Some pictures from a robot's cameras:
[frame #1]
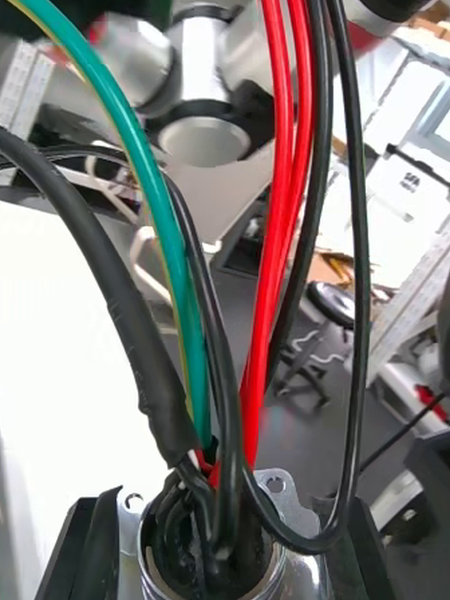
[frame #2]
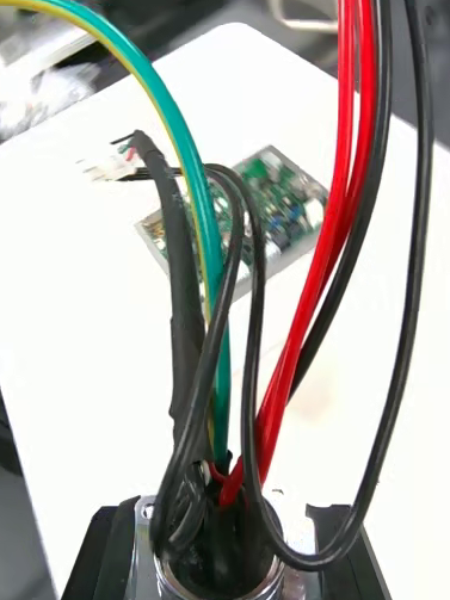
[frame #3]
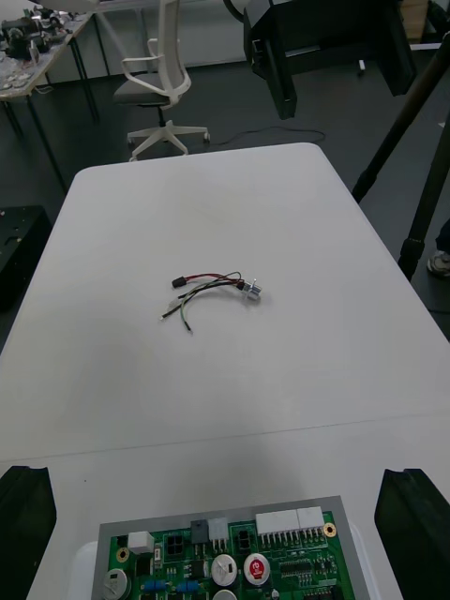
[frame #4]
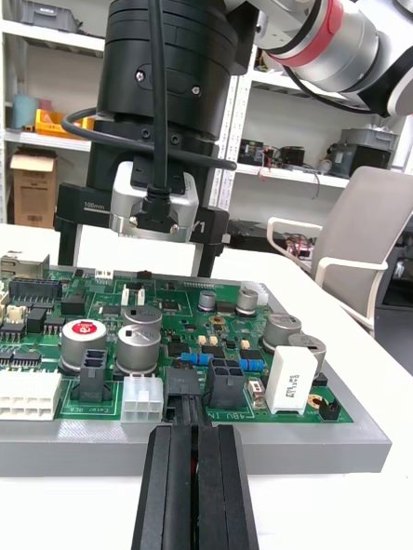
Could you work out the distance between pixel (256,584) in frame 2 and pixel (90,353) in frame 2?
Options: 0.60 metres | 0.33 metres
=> 0.60 metres
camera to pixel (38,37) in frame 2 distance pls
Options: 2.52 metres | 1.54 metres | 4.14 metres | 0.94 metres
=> 2.52 metres
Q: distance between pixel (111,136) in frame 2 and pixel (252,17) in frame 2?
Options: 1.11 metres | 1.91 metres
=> 1.11 metres
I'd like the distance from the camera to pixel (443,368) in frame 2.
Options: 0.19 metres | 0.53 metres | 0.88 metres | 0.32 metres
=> 0.53 metres
